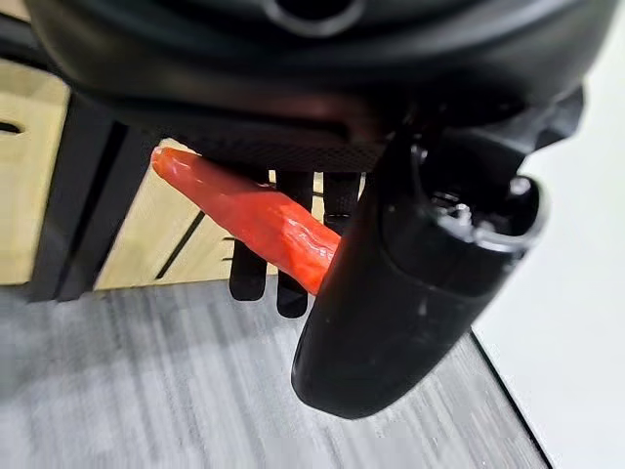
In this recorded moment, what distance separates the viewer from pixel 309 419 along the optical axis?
2.738 feet

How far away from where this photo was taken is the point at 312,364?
7.1 centimetres

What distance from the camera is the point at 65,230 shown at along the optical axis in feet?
1.484

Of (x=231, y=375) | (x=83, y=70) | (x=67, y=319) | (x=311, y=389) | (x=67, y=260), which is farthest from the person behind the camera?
(x=231, y=375)

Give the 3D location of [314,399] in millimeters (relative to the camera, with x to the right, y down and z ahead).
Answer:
(-3, 41, 78)

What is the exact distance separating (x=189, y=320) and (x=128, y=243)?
0.313 meters

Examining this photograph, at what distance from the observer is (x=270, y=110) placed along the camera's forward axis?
0.171 feet

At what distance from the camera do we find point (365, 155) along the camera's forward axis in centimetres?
7.9

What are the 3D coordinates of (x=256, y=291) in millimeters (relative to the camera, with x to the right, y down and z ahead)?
(-36, 23, 149)

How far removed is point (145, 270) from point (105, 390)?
0.820 ft

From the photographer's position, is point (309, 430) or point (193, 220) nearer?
point (193, 220)

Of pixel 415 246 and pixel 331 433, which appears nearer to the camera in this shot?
pixel 415 246

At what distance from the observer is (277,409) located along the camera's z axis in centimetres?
79.4

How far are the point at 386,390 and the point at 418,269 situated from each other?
35 mm

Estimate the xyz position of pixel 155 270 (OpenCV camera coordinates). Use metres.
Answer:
(-0.382, 0.054, 0.660)

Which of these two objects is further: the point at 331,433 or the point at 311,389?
the point at 331,433

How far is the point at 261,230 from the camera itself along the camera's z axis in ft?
0.383

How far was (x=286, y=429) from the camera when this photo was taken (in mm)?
780

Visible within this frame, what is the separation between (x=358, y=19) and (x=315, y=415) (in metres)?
0.967

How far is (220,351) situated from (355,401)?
805 millimetres

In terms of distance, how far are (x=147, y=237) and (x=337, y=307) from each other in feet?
1.934

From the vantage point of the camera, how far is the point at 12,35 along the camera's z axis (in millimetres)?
216

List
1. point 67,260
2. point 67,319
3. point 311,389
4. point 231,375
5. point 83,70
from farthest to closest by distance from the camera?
point 231,375 → point 67,319 → point 67,260 → point 311,389 → point 83,70
